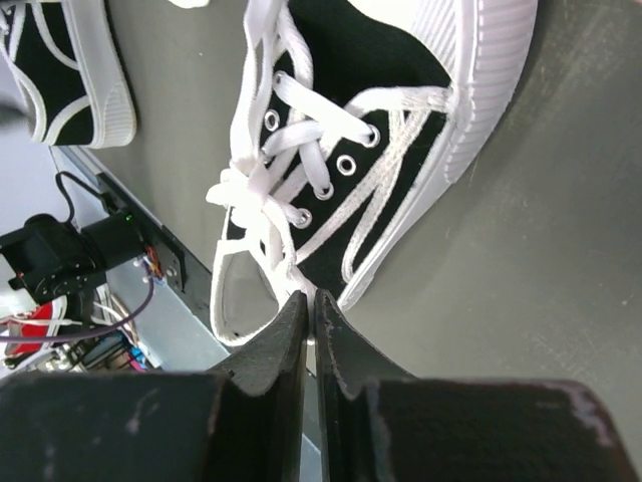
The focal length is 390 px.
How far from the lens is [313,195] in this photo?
0.166 m

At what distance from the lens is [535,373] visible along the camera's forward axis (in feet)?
0.664

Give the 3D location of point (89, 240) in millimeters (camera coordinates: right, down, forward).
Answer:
(-276, -5, 465)

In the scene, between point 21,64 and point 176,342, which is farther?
point 176,342

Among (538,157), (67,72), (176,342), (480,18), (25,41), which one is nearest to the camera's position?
(480,18)

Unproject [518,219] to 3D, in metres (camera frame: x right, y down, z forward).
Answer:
(0.086, -0.011, 0.171)

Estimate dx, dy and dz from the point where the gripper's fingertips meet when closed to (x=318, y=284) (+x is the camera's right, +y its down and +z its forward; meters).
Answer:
(0.003, -0.001, 0.041)

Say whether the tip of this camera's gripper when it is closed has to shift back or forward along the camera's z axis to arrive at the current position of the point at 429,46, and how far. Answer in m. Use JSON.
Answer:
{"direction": "back", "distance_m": 0.024}

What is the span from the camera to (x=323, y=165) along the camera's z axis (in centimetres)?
16.0

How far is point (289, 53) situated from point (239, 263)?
118 mm

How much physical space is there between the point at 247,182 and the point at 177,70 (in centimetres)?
20.0

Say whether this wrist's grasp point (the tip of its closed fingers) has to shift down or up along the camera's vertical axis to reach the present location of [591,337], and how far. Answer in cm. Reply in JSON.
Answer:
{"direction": "down", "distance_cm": 2.1}

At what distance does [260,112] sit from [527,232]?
124 mm

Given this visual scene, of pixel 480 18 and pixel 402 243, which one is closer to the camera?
pixel 480 18

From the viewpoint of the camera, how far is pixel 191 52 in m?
0.275

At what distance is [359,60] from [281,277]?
3.49 inches

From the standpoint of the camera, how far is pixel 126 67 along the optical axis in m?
0.350

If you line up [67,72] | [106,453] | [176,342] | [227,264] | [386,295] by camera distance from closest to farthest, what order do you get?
[106,453] < [227,264] < [386,295] < [67,72] < [176,342]

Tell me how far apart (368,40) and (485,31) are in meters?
0.039

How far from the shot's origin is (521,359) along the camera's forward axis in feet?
0.671

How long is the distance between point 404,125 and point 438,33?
30mm

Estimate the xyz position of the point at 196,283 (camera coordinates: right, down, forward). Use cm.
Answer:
(-15.2, 4.8, 47.9)

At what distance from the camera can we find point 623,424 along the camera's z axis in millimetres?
181

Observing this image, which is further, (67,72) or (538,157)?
(67,72)

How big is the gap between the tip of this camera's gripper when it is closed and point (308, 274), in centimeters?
3.6

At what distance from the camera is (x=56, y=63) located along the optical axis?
30.9 centimetres

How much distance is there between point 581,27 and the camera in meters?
0.126
